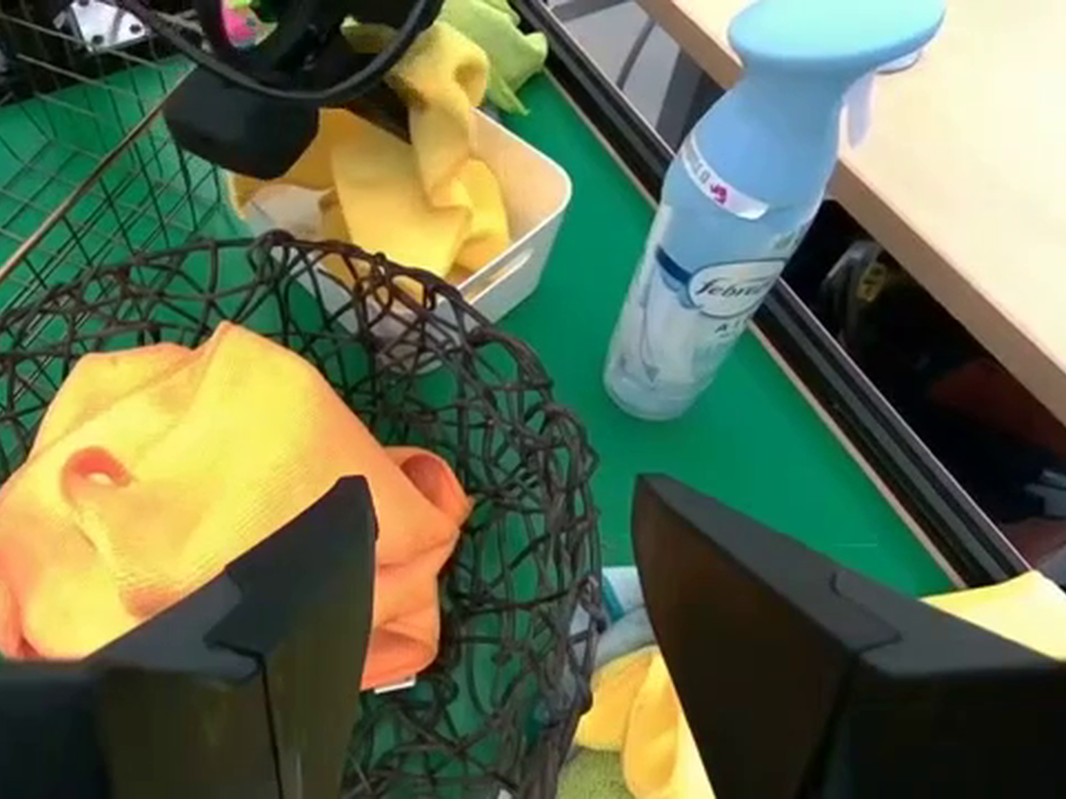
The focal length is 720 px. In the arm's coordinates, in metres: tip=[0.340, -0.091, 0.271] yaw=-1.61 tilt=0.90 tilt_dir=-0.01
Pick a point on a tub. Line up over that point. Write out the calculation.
Tub: pixel (531, 191)
Spot straight below the gripper: (477, 723)
Offset right in the picture ≈ 0.041 m
Offset up in the picture ≈ 0.286 m
Picture right, in the arm's axes = (cos(yaw), sin(yaw)) = (cos(-1.61), sin(-1.61)) = (-0.039, -0.999)
Picture up, in the arm's axes = (-sin(yaw), cos(yaw)) = (0.999, -0.039)
Move = offset right × picture right + offset up × picture up = 0.041 × (-0.039, -0.999) + 0.286 × (0.999, -0.039) = (0.284, -0.052) m
Target = tip + move = (0.340, -0.091) + (0.284, -0.052) = (0.624, -0.143) m
Length of the move = √(0.284² + (-0.052)²) = 0.289 m
Lined up before the move (within 0.02 m)? 0.289 ≥ 0.02, so no
